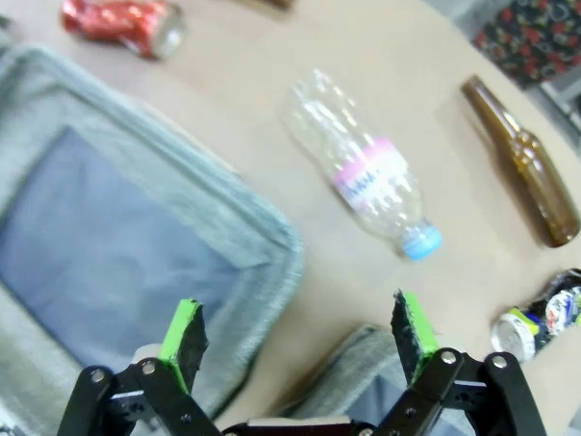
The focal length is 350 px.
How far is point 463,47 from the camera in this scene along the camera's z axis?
34.0 cm

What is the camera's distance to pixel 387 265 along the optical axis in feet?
0.979

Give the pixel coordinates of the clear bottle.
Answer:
[361,170]

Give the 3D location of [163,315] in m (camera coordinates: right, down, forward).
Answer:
(-0.105, 0.079, 0.268)

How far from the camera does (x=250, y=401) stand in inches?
10.68

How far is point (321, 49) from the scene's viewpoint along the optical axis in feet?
1.045

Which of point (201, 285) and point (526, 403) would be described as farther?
point (201, 285)

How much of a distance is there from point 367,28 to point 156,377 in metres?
0.363

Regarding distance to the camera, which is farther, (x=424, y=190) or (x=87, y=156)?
(x=424, y=190)

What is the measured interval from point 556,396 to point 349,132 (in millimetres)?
397

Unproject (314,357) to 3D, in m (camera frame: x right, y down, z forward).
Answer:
(0.020, 0.118, 0.282)

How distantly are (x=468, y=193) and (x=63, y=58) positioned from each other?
376 mm

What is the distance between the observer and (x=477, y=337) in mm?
298

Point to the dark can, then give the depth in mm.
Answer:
(547, 315), 265 mm

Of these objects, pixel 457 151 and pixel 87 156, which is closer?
pixel 87 156

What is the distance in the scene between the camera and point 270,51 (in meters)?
0.313

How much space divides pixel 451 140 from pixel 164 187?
0.897 ft

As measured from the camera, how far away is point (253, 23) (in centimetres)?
31.5

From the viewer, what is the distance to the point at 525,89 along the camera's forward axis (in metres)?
1.014
